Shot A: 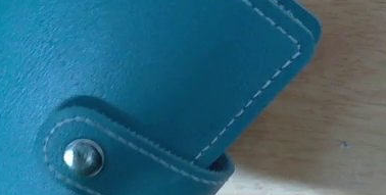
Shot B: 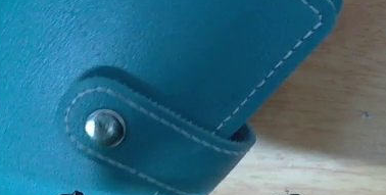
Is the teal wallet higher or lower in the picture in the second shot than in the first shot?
higher
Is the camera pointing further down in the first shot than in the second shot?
no
